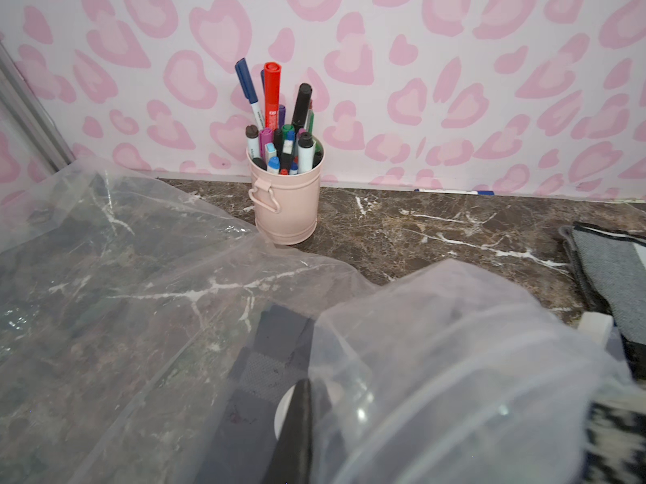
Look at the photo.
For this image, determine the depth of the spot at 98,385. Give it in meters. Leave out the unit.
0.257
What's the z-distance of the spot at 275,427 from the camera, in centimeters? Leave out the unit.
25.2
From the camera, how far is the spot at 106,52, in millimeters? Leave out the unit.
335
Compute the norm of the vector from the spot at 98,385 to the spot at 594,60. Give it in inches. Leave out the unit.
27.2
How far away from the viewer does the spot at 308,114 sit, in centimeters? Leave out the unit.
30.6
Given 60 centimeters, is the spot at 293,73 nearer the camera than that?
yes
